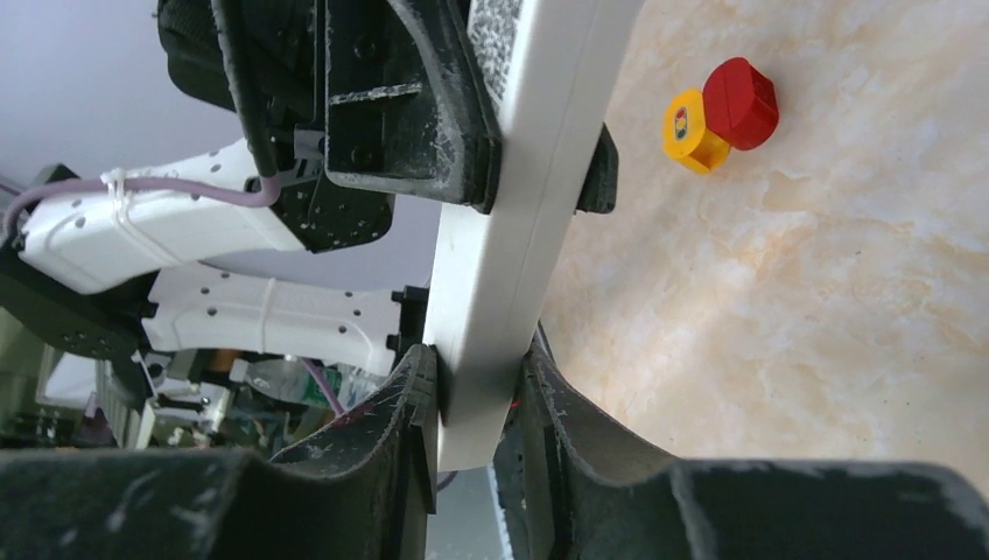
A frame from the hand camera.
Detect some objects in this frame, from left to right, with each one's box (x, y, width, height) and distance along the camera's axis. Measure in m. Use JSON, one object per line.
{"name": "yellow plastic cap", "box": [662, 89, 68, 85], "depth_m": 0.385}
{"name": "red plastic cap", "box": [703, 57, 76, 93], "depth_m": 0.352}

